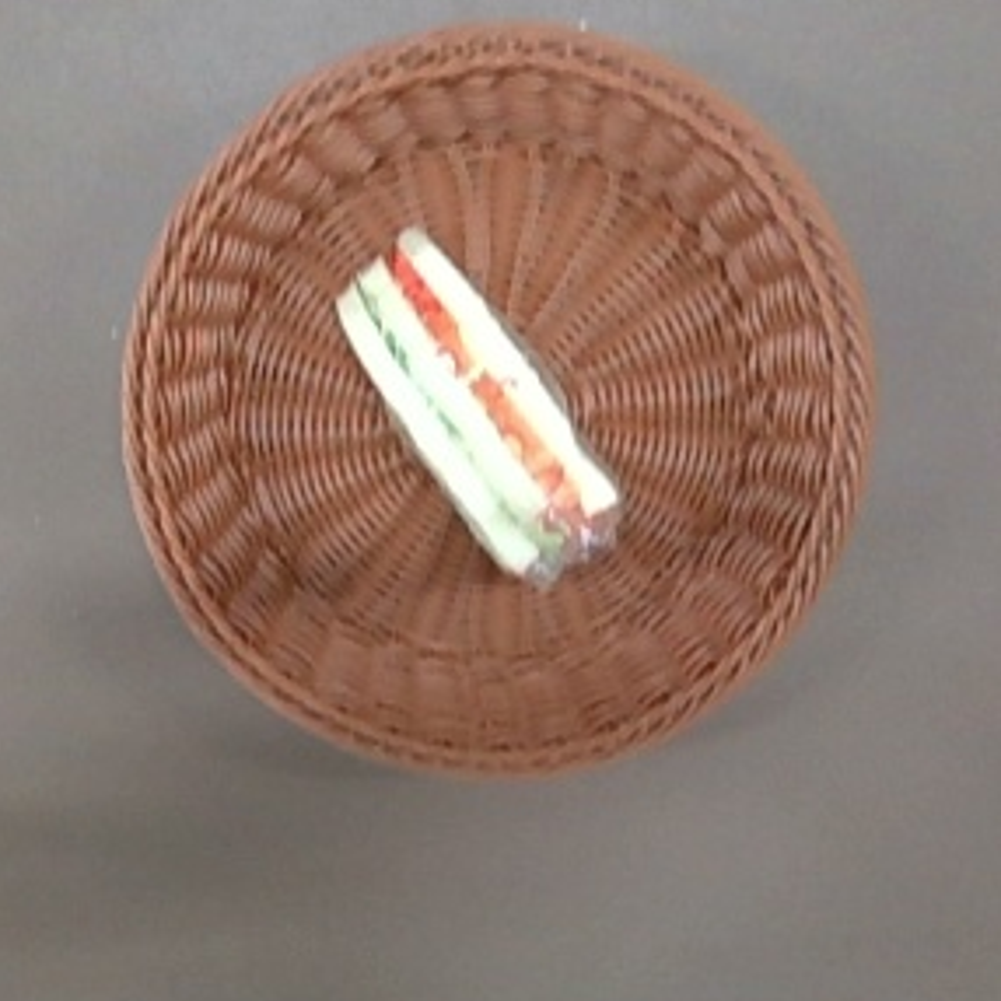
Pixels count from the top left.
camera-nearest of the round reddish-brown basket at x=253, y=523 and the sandwich at x=481, y=407 = The sandwich.
the round reddish-brown basket at x=253, y=523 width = 29.1cm.
